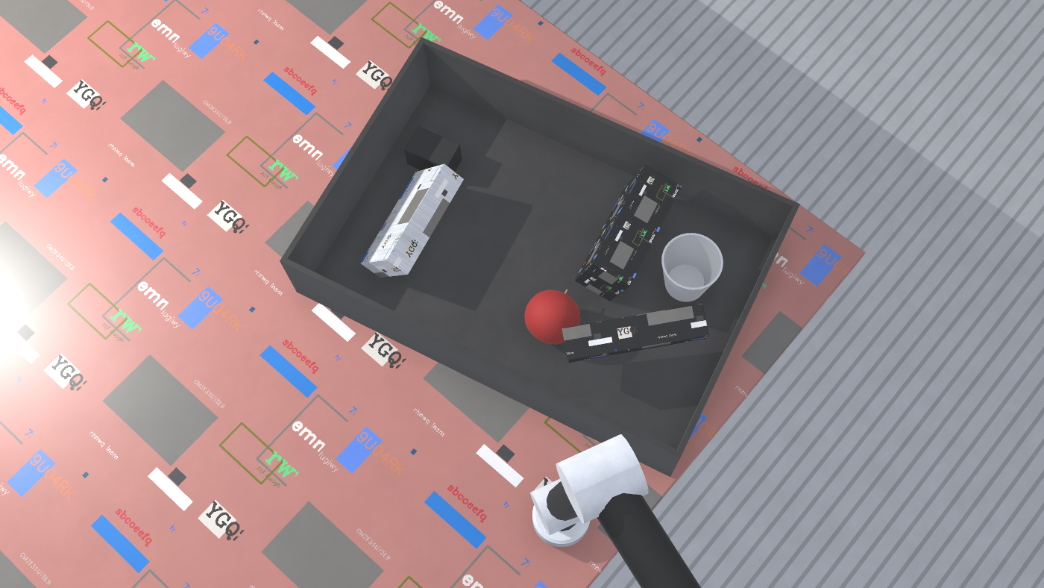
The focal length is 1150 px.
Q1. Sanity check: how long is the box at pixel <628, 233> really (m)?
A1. about 0.19 m

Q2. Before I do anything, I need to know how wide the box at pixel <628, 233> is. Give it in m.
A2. about 0.07 m

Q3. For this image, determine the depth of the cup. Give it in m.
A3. about 1.69 m

